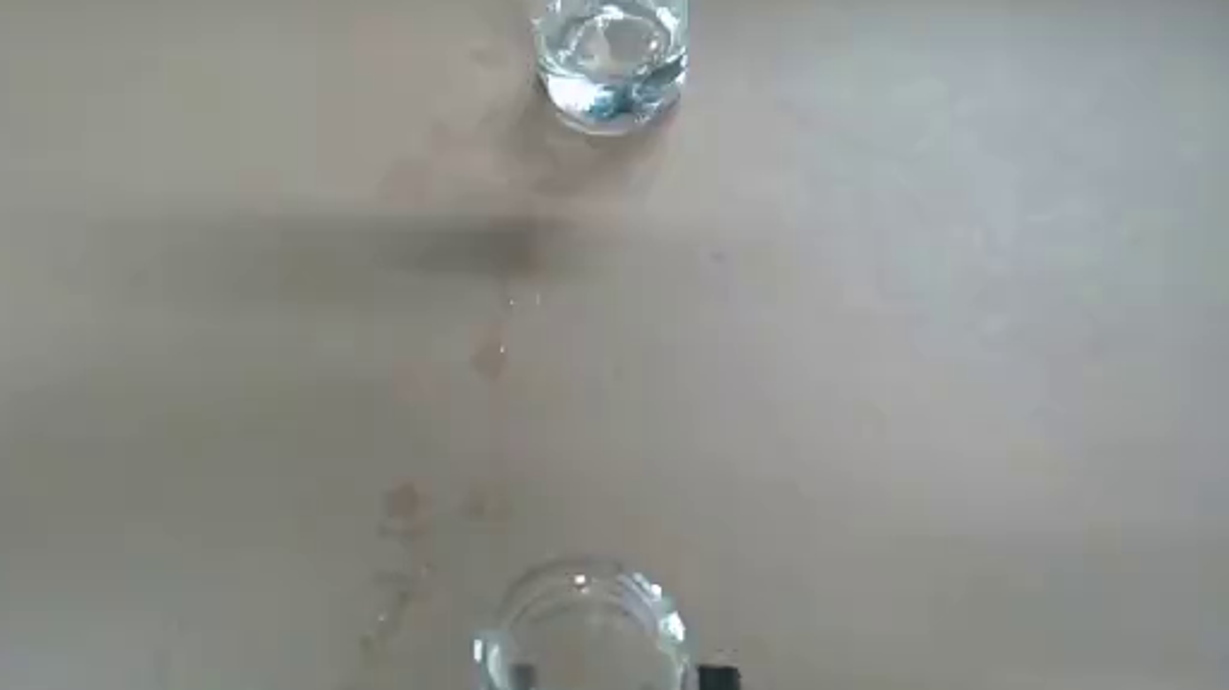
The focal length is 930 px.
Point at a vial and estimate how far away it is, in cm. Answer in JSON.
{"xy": [583, 662], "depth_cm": 12.8}
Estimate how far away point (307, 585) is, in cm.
28.7
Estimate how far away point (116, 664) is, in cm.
27.9
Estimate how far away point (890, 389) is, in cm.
30.7
